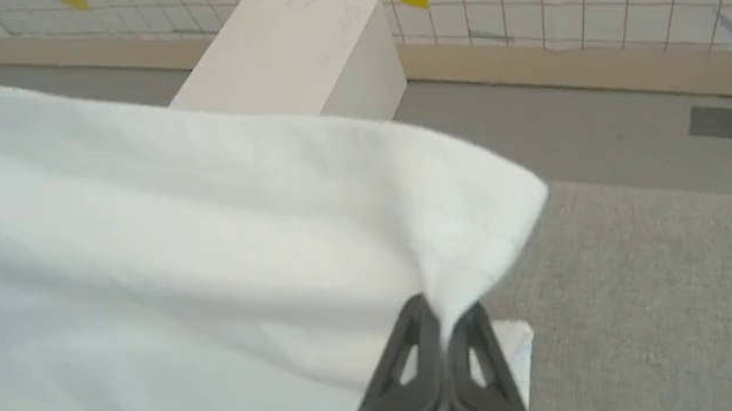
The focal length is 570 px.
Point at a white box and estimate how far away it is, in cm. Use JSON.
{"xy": [300, 57], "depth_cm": 71.5}
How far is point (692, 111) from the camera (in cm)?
71.8
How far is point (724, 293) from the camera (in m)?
0.211
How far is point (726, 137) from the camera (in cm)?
68.5
